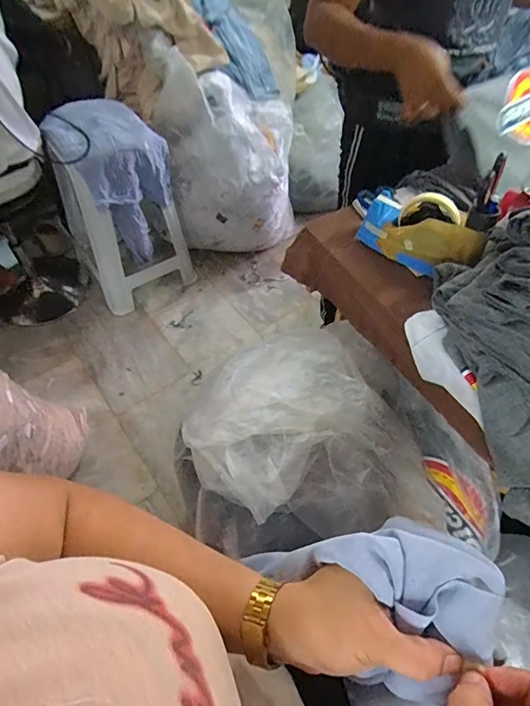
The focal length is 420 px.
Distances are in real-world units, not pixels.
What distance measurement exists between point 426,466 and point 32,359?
4.806ft

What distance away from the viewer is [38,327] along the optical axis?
170.2cm

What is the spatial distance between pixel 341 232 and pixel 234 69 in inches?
52.64

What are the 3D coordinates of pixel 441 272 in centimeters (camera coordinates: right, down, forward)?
(25.1, -11.4, 59.8)

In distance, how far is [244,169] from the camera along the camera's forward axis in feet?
5.302

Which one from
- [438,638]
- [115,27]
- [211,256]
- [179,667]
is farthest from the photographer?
[211,256]

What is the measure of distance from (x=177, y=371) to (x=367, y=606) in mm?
1393

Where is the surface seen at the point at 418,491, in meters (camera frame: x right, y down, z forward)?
(0.232, 0.210, 0.638)

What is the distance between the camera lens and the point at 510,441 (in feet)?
1.583

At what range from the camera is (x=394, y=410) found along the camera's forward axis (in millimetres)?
669

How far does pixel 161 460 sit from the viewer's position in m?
1.362

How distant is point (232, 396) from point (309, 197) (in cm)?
159.5

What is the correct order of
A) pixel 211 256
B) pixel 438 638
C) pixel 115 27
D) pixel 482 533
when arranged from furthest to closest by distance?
pixel 211 256, pixel 115 27, pixel 482 533, pixel 438 638

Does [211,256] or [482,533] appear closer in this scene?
[482,533]

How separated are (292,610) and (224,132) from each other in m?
1.601

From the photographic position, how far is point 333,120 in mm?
1883

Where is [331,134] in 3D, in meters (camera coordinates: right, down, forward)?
(0.293, -0.966, 1.860)

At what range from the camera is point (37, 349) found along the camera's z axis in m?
1.593

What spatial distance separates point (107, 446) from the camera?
1.391 meters

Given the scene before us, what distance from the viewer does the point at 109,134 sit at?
4.284 ft

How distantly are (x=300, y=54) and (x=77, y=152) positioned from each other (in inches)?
59.84

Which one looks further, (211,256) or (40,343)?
(211,256)

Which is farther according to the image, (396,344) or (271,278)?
(271,278)
